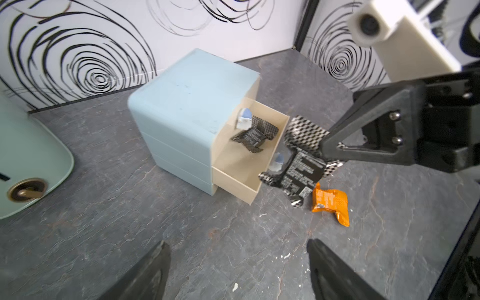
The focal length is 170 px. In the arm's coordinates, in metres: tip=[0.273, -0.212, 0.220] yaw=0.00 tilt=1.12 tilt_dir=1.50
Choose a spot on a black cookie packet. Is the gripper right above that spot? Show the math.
Black cookie packet: pixel (298, 161)
Going straight down, the gripper lands at: (218, 271)
Error right in the image ≈ 0.065 m
Error up in the image ≈ 0.078 m
Image right, in the arm's axes = (cos(yaw), sin(yaw)) = (cos(0.00), sin(0.00)) = (1.000, 0.000)
Image up, in the arm's axes = (-sin(yaw), cos(yaw)) = (0.000, 1.000)
Move = error right × image right + error up × image up = 0.065 × (1.000, 0.000) + 0.078 × (0.000, 1.000) = (0.065, 0.078) m
Target = tip + move = (0.273, -0.212) + (0.065, 0.078) = (0.338, -0.134) m
Distance to move = √(0.065² + 0.078²) = 0.102 m
Lined up (within 0.02 m)? 0.102 ≥ 0.02, so no
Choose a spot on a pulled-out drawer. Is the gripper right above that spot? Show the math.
Pulled-out drawer: pixel (234, 168)
Going straight down, the gripper lands at: (218, 271)
Error right in the image ≈ 0.015 m
Error up in the image ≈ 0.140 m
Image right, in the arm's axes = (cos(yaw), sin(yaw)) = (cos(0.00), sin(0.00)) = (1.000, 0.000)
Image up, in the arm's axes = (-sin(yaw), cos(yaw)) = (0.000, 1.000)
Move = error right × image right + error up × image up = 0.015 × (1.000, 0.000) + 0.140 × (0.000, 1.000) = (0.015, 0.140) m
Target = tip + move = (0.273, -0.212) + (0.015, 0.140) = (0.288, -0.072) m
Distance to move = √(0.015² + 0.140²) = 0.141 m
Lined up (within 0.02 m)? 0.141 ≥ 0.02, so no
